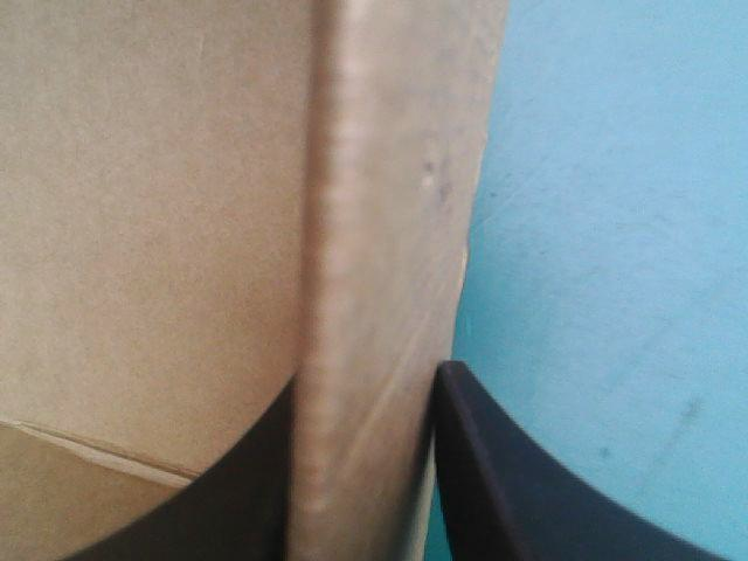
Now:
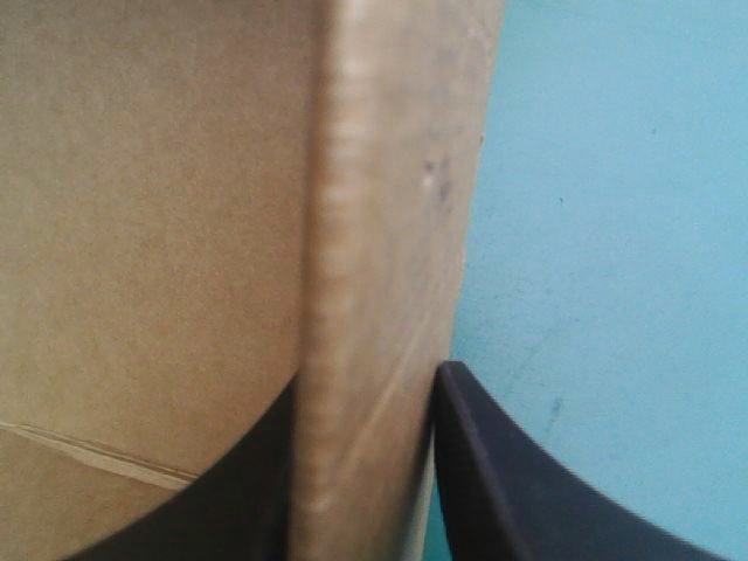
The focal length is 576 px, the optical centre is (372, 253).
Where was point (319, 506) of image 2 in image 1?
moved
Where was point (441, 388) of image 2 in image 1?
on the gripper
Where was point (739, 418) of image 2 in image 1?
out of view
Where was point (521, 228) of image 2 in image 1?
[706, 97]
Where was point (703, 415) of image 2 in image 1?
out of view
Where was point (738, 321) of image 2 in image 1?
out of view
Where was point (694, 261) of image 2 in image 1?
out of view
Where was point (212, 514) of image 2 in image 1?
on the gripper
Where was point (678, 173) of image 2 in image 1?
out of view
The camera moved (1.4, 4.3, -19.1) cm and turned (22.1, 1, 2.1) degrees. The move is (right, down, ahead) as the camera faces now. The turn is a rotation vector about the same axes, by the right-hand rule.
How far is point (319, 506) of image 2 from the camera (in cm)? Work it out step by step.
In image 1: it moved, so can't triangulate
Estimated depth ≈ 7.8 cm
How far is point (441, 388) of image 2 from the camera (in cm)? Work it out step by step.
In image 1: it moves with the camera, so can't triangulate
Estimated depth ≈ 10.9 cm
